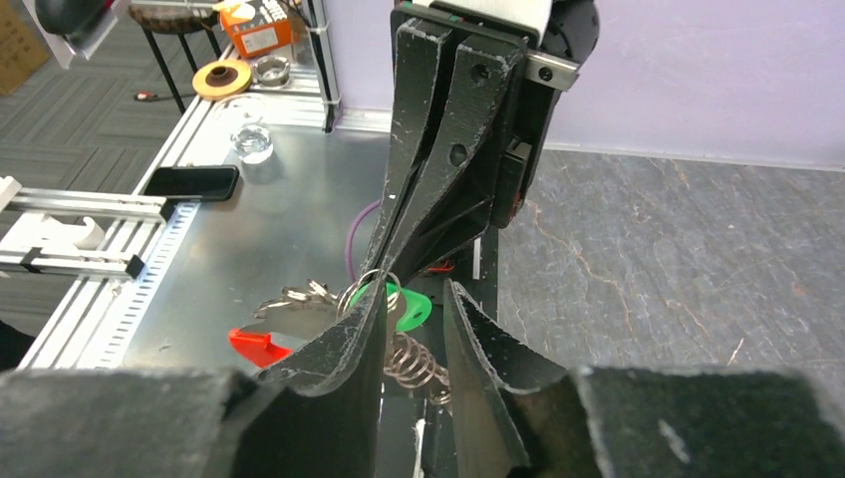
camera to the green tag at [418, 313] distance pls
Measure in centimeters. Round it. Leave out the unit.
21

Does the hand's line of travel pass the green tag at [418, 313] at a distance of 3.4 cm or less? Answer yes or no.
No

